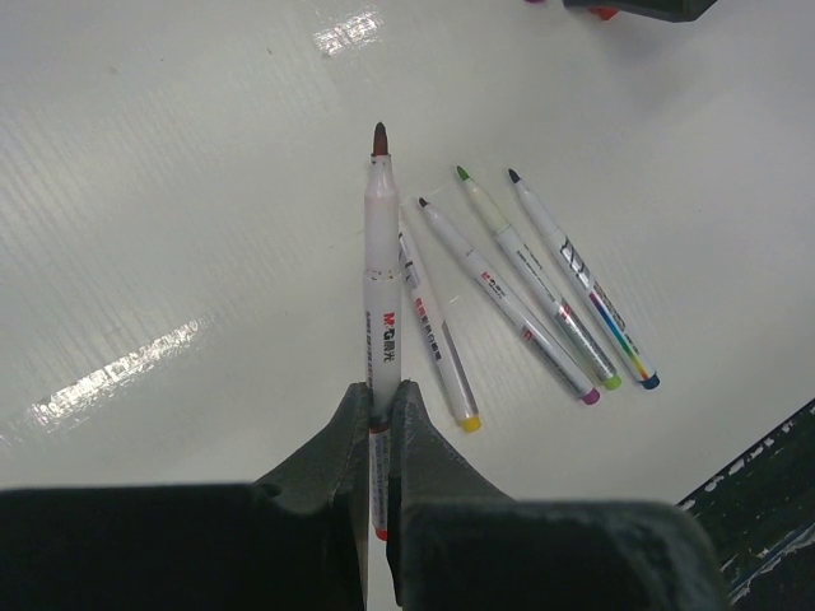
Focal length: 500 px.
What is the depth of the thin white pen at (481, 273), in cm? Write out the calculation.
True span ≈ 13.1 cm
Opposite edges: (419, 202), (595, 403)
Span in the image = sqrt((595 - 419)^2 + (403 - 202)^2) = 267 px
Distance = focal length * true span / span in the image = 500 * 13.1 / 267 = 24.5 cm
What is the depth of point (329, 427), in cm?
10.7
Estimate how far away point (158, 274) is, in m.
0.20
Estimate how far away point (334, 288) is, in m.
0.22
